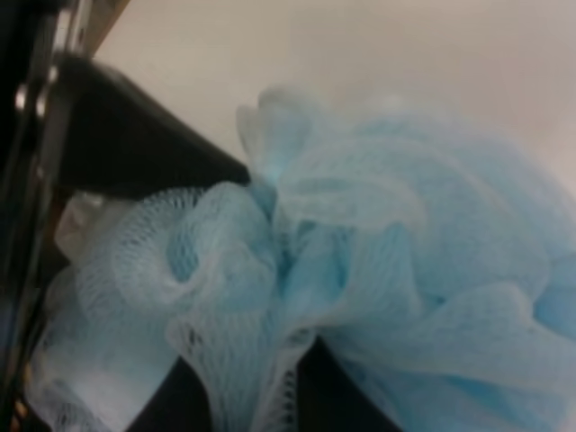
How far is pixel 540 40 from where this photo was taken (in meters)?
0.365

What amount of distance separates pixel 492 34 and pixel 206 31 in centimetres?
28.4

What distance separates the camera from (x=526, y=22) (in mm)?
372

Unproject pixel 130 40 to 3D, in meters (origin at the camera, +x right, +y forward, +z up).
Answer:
(-0.179, 0.614, 0.207)

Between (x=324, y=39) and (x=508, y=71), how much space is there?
0.522 ft

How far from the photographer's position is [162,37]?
0.585 metres

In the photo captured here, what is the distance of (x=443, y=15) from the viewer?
408 millimetres

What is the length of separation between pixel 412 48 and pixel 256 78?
0.148m

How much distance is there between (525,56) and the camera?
0.368m

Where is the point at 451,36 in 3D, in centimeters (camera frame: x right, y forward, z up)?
(11.4, 40.2, 13.8)

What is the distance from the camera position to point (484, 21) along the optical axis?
0.390 metres

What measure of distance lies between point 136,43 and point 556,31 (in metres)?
0.428

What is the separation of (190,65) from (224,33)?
0.047 metres

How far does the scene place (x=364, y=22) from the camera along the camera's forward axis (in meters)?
0.445

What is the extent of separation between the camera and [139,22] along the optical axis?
2.000ft

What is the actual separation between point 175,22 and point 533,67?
0.368 metres

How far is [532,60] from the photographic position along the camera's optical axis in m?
0.365

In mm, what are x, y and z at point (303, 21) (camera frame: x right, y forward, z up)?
(9, 483, 179)
